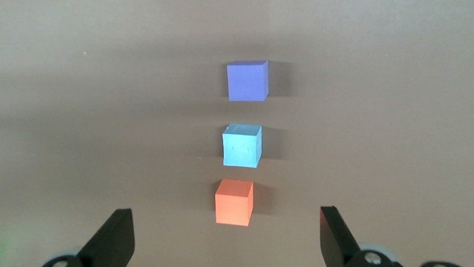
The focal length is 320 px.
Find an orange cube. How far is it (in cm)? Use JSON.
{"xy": [234, 201], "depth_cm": 58.7}
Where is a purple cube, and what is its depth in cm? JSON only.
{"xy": [248, 80], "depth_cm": 52.2}
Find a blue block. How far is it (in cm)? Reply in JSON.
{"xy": [241, 145], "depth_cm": 54.9}
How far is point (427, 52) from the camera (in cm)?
51.5
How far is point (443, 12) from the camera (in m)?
0.496
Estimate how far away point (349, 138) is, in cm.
57.5
